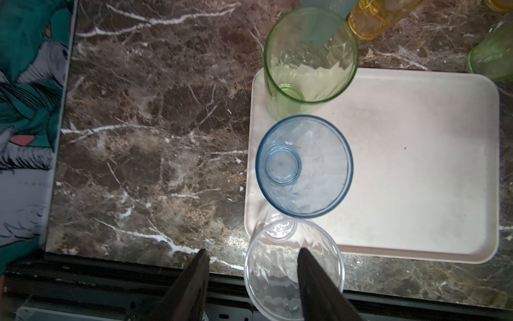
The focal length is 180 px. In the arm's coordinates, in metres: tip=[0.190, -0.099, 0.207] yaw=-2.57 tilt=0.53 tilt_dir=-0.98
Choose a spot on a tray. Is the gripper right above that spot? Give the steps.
Tray: pixel (417, 122)
Spot straight below the gripper: (251, 197)
Offset right in the picture ~ 0.269 m
Offset up in the picture ~ 0.113 m
Picture right, in the arm's axes = (cos(yaw), sin(yaw)) = (cos(-2.57), sin(-2.57)) = (-0.841, -0.541)
Picture up, in the arm's axes = (-sin(yaw), cos(yaw)) = (0.541, -0.841)
Move = offset right * picture right + offset up * picture up = 0.269 * (-0.841, -0.541) + 0.113 * (0.541, -0.841) = (-0.165, -0.241) m
Target = tip + move = (0.190, -0.099) + (-0.165, -0.241) = (0.025, -0.340) m
Distance to move = sqrt((-0.165)**2 + (-0.241)**2) = 0.292 m
Lined up (within 0.02 m)? 0.292 >= 0.02, so no
